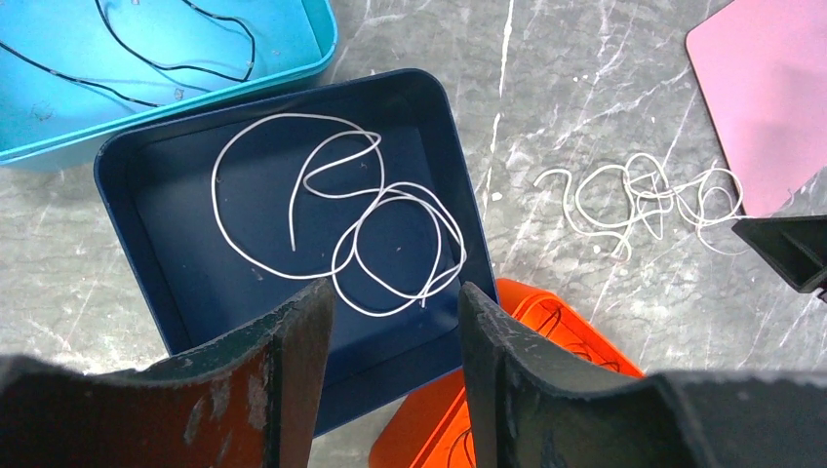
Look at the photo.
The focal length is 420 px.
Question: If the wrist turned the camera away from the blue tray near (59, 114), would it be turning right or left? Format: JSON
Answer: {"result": "right"}

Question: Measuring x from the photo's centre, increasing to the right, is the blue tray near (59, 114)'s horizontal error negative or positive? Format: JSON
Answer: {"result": "negative"}

